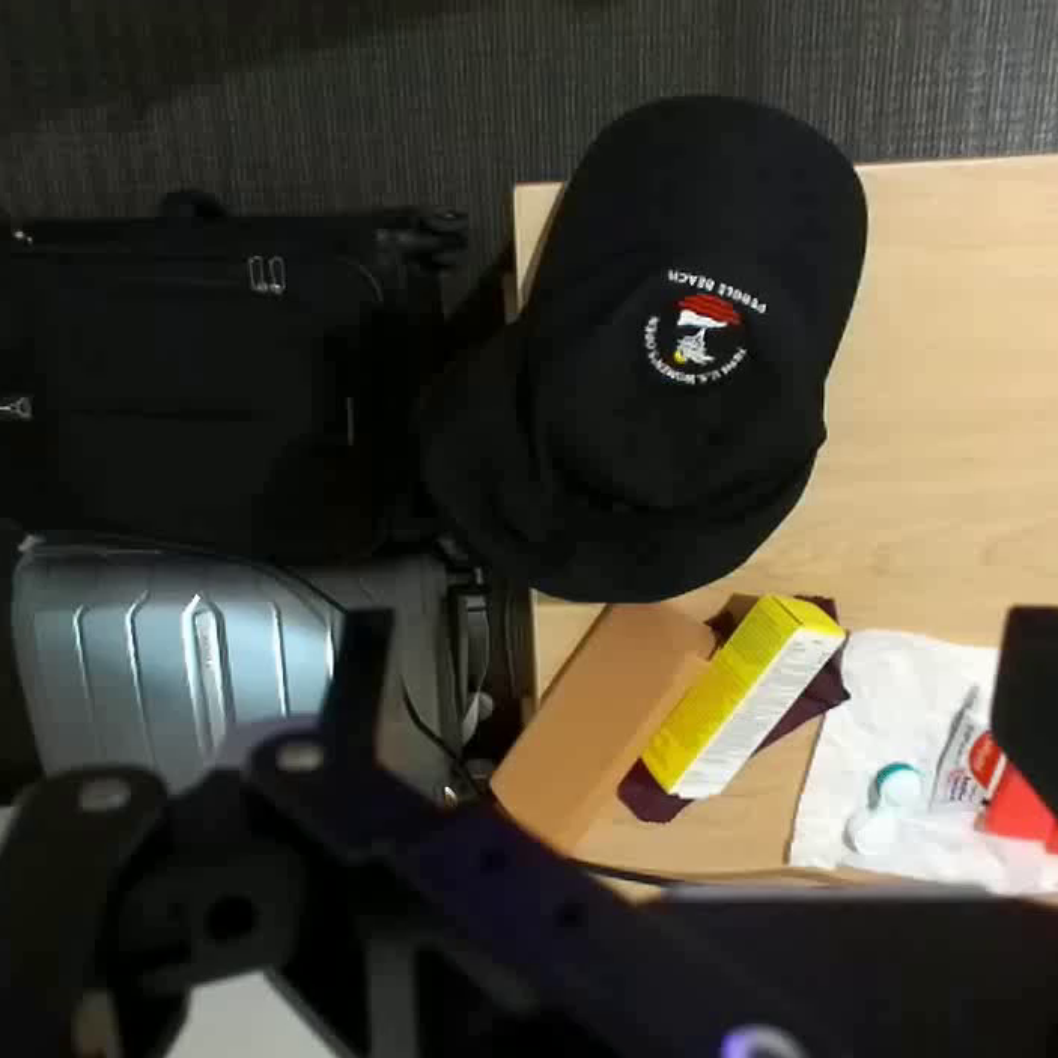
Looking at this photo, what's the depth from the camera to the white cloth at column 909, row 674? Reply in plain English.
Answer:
The white cloth at column 909, row 674 appears at a camera distance of 69.1 cm.
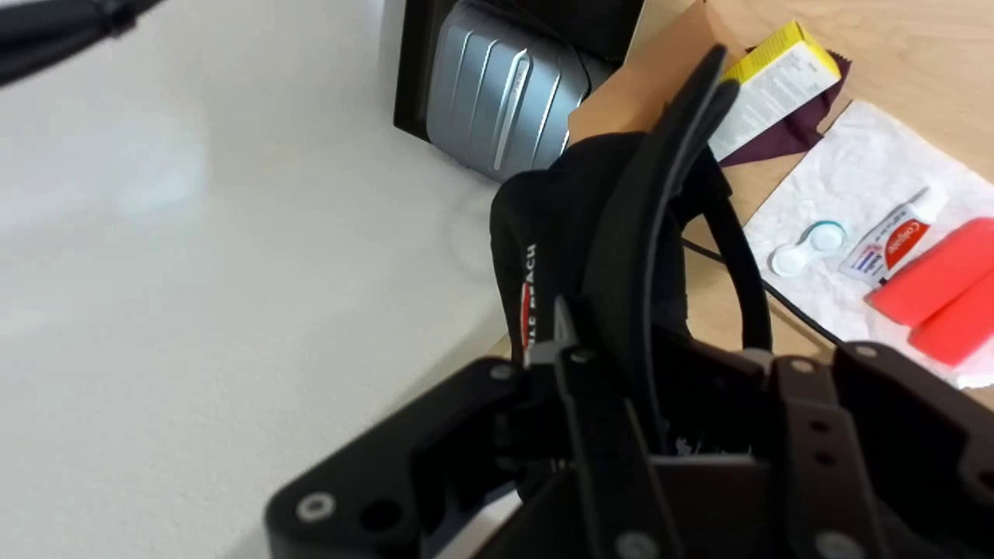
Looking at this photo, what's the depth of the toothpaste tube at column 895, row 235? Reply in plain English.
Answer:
The toothpaste tube at column 895, row 235 appears at a camera distance of 47.6 cm.
